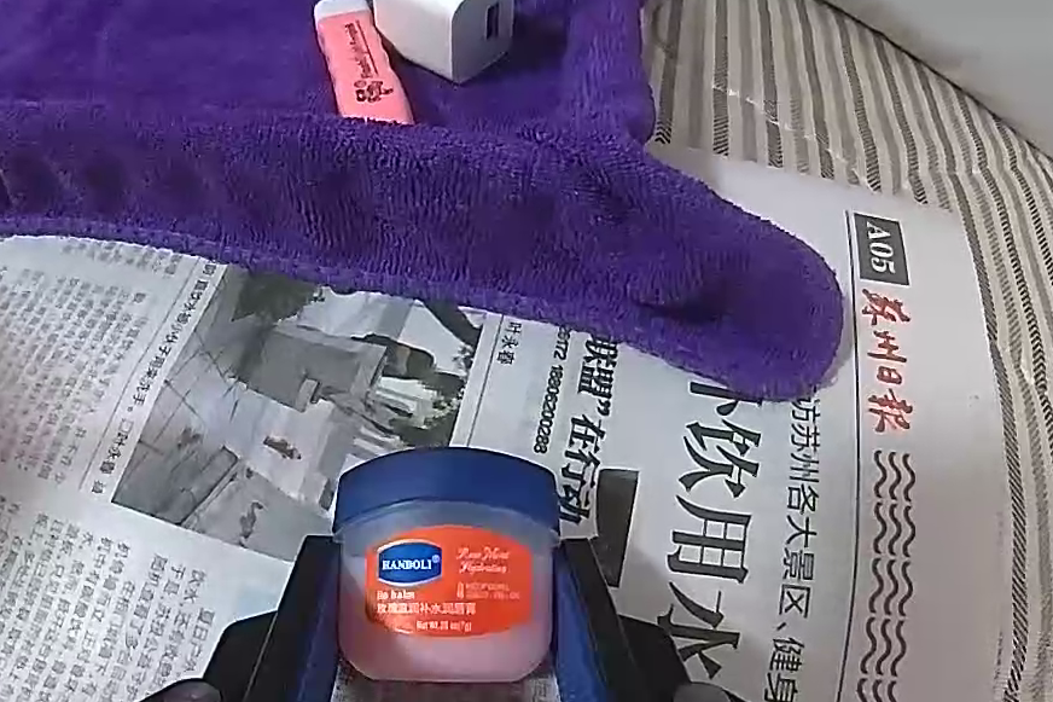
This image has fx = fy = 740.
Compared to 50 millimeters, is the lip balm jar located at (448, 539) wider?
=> Nope
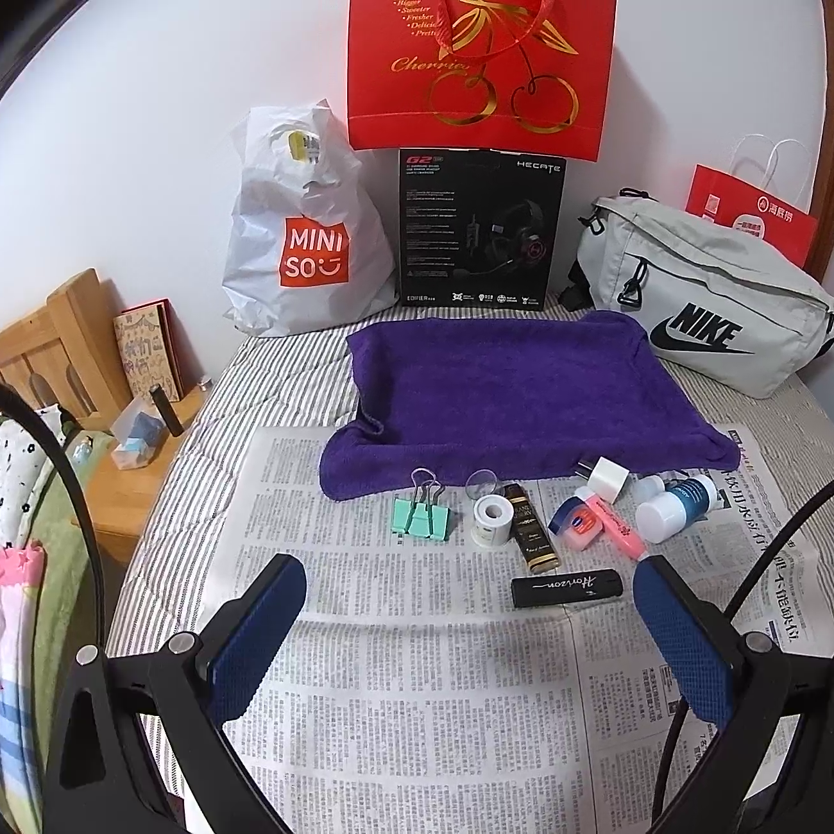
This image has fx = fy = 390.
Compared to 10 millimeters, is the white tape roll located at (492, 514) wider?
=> Yep
